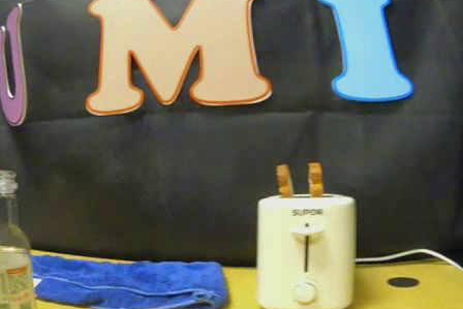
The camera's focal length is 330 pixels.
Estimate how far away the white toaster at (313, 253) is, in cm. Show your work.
Actual span: about 12.6 cm
Endpoints: (257, 253), (355, 253)
Apparent span = 355 - 257 = 98 px
Depth = focal length * actual span / apparent span = 330 * 12.6 / 98 = 42.4 cm
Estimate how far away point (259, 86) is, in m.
0.615
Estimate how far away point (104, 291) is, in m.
0.440
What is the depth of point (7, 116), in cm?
71.3
